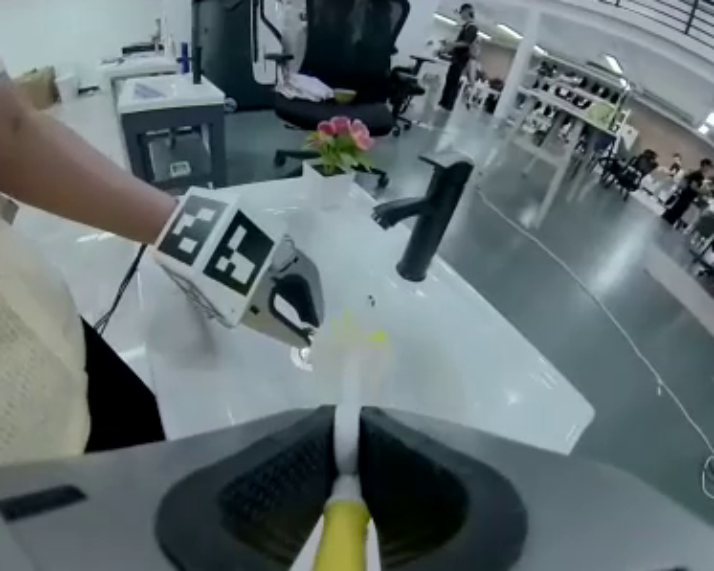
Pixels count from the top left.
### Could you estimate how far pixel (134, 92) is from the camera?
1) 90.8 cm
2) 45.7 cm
1

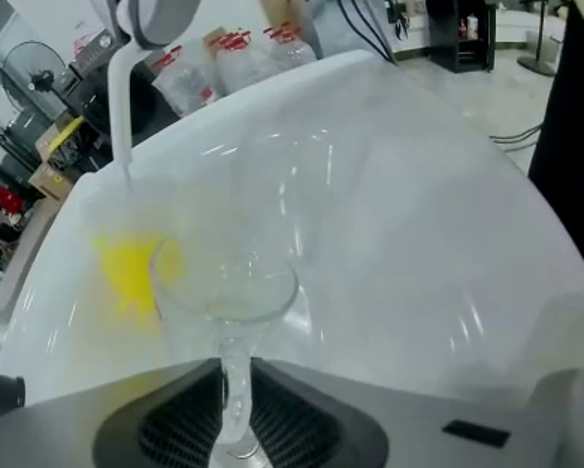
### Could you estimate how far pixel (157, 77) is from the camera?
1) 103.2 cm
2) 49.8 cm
1

